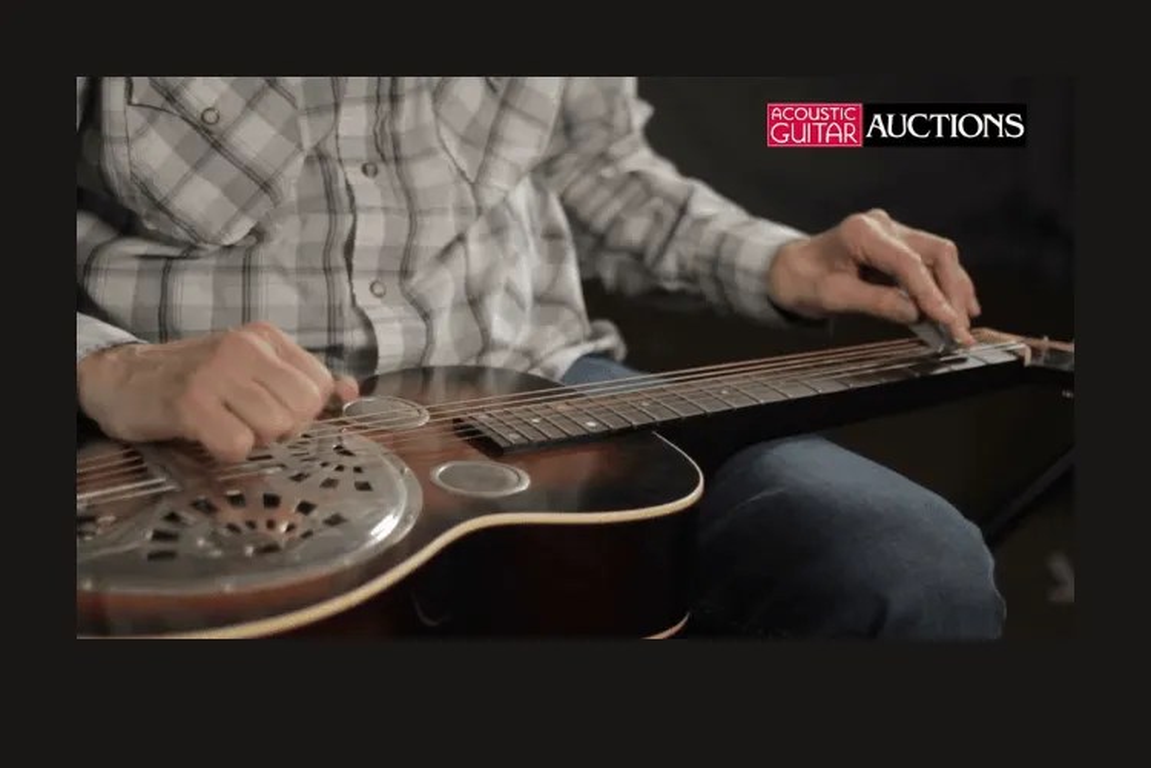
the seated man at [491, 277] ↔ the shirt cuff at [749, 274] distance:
0.6 ft
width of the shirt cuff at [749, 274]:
0.3 ft
